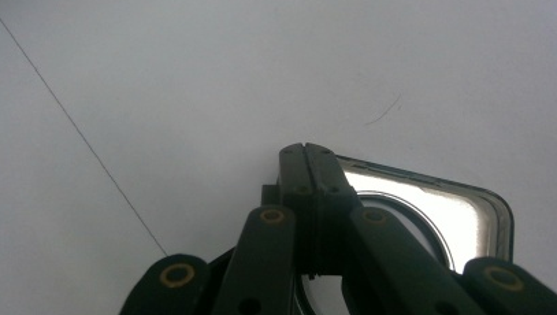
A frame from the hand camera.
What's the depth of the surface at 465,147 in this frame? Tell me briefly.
Its depth is about 0.117 m.
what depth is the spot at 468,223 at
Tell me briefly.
Depth: 0.109 m.
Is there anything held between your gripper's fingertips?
No, the fingertips look closed together with nothing visible between them.
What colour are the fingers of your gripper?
The gripper's fingers are black.
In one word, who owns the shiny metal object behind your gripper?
Unknown
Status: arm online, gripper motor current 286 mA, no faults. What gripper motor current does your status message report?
286 mA
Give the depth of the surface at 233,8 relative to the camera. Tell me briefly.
Estimated at 0.141 m.
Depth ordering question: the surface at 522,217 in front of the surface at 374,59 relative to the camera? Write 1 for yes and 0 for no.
1
